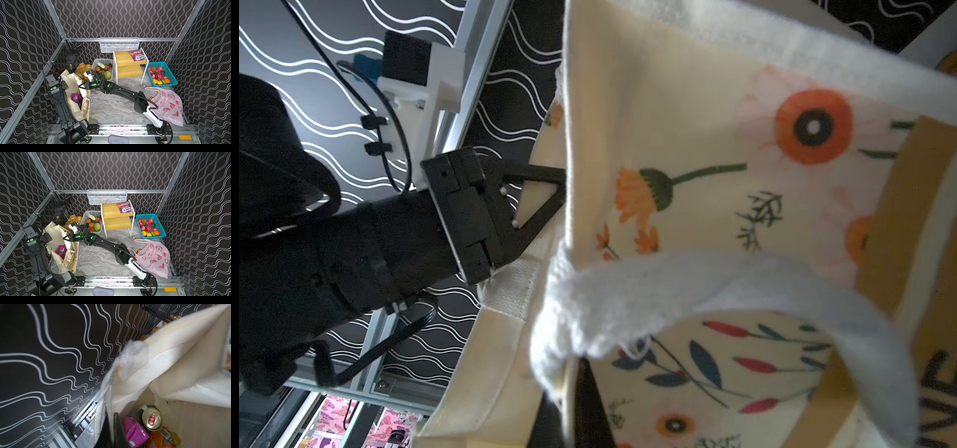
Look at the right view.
**What depth does the camera see the spot at <418, 366> at? A rough figure will do. Spell it out.**
four hundred fifty-seven millimetres

**Calculate the distance from the spot at <418, 366> to the spot at <314, 276>. A rough figure will do. Spell it out.**
four hundred twenty-four millimetres

**Give the depth of the spot at <468, 271> relative to the camera. A rough figure will do. Spell it out.**
one hundred forty-six millimetres

**At what distance from the camera does the spot at <311, 344> appear? A rough figure will do. Spell it out.**
one hundred thirty-five millimetres

**Estimate the camera's range to the spot at <758, 199>. A rough figure will do. Spell it out.**
one hundred thirteen millimetres

**Can you tell how far the spot at <358, 218> is from the camera? A rough figure will do. Spell it out.**
one hundred thirty-nine millimetres

